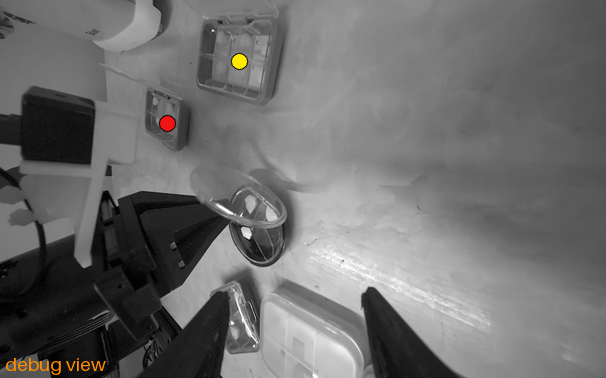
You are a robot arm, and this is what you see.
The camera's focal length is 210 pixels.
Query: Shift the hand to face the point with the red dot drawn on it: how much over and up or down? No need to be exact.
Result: Shift it 20 centimetres left and 2 centimetres up.
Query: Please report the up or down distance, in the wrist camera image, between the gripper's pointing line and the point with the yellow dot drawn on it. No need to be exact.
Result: That's 10 centimetres up, gripper frame.
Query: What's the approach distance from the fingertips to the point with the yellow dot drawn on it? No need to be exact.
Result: About 19 centimetres.
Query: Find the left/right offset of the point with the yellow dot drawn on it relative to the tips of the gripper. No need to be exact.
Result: Probably 6 centimetres left.
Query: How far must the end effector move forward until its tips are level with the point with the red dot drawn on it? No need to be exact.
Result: About 26 centimetres along the axis.
